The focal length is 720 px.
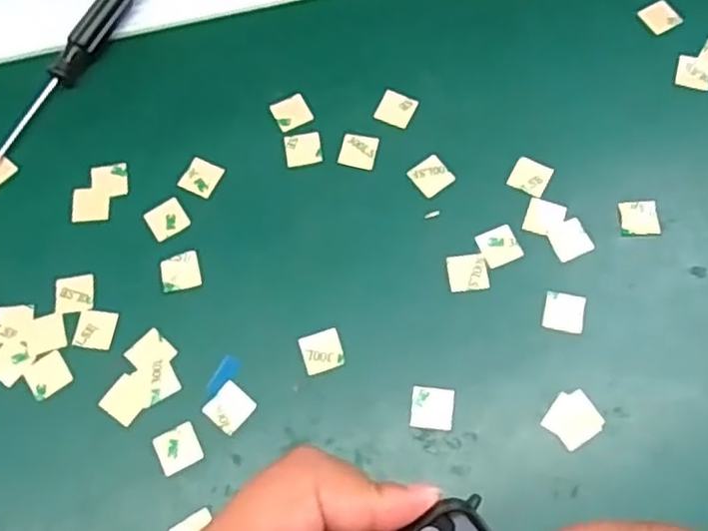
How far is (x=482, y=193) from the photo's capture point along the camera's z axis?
0.304m

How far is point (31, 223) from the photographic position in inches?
12.35

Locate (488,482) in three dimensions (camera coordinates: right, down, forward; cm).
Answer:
(5.0, 8.0, 26.3)

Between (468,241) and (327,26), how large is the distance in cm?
12.8

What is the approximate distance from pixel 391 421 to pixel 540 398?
57 millimetres

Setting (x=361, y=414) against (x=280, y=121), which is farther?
(x=280, y=121)

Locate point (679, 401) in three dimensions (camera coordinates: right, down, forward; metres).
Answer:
(0.124, 0.052, 0.268)

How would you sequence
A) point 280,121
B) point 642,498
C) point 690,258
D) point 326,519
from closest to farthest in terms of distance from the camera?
point 326,519 < point 642,498 < point 690,258 < point 280,121

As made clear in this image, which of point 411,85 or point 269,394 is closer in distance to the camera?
point 269,394

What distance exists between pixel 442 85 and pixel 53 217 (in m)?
0.180

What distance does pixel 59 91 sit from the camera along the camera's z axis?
0.336 metres

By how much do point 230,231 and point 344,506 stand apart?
0.142 metres

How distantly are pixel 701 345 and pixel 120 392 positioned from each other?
227 millimetres

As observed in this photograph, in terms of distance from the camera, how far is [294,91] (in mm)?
330

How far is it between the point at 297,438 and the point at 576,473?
0.343 ft

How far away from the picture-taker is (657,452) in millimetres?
265

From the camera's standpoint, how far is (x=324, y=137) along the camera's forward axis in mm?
321

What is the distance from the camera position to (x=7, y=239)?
0.313 metres

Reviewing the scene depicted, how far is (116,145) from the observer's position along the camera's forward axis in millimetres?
326

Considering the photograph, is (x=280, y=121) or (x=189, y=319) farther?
(x=280, y=121)

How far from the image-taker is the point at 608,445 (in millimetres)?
264

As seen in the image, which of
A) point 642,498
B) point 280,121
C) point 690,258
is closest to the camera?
point 642,498

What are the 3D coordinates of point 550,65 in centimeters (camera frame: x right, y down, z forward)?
(9.1, -9.2, 32.8)
